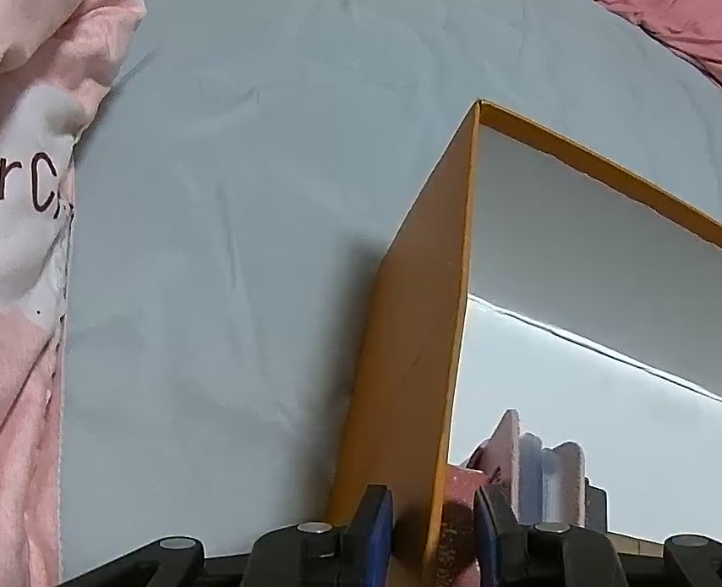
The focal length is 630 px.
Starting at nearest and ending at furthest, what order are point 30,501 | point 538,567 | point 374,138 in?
point 538,567, point 30,501, point 374,138

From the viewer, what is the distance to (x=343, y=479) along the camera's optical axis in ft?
0.751

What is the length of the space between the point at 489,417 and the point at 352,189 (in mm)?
148

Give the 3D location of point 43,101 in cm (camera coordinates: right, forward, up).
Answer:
(-12.3, 21.2, 7.5)

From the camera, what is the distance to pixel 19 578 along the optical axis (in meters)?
0.160

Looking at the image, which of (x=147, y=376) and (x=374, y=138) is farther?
(x=374, y=138)

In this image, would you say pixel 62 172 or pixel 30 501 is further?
pixel 62 172

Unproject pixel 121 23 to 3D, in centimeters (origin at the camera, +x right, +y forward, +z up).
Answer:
(-11.3, 25.9, 12.6)

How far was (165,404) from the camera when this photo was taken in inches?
9.47

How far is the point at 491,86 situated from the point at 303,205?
24.7 centimetres

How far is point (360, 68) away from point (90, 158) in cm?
21.6

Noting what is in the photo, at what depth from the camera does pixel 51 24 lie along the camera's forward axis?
0.649ft

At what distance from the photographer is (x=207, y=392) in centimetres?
25.1

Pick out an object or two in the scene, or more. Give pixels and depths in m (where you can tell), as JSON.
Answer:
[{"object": "bed", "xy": [266, 84], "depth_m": 0.385}, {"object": "orange box", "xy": [414, 329]}]

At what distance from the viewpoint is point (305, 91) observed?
39.6cm

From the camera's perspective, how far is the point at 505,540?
10.3 centimetres

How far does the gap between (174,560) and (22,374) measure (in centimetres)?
13.6

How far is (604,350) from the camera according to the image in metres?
0.343
